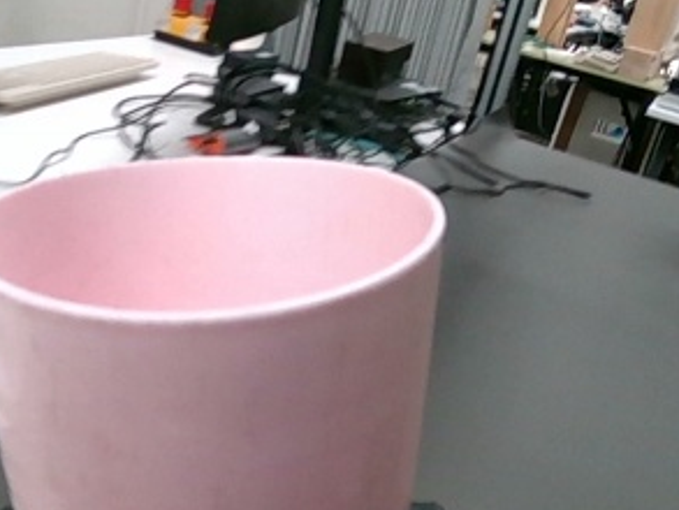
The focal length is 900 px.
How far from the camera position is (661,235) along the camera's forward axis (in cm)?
129.7

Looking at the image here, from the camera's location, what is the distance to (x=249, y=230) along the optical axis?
16.3 centimetres

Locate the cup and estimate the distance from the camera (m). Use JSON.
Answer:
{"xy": [205, 425], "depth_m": 0.102}

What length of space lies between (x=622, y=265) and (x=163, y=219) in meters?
1.023

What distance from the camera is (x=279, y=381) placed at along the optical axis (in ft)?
0.332

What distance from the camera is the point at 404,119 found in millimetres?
1531

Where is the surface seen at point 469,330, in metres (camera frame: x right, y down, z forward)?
(0.116, 0.068, 0.826)

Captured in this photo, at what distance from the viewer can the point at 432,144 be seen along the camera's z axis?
4.756 ft

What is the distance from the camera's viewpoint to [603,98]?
3226mm

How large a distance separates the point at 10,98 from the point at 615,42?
250.1 cm

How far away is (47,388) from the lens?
0.342 feet

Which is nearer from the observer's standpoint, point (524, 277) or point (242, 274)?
point (242, 274)

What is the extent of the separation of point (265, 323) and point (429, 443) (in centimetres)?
55.4

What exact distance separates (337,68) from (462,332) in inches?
33.73

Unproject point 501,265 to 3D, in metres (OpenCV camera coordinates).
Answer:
(0.178, 0.011, 1.008)

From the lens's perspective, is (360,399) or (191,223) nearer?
(360,399)

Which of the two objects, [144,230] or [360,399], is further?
[144,230]

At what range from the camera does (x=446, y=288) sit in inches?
35.87
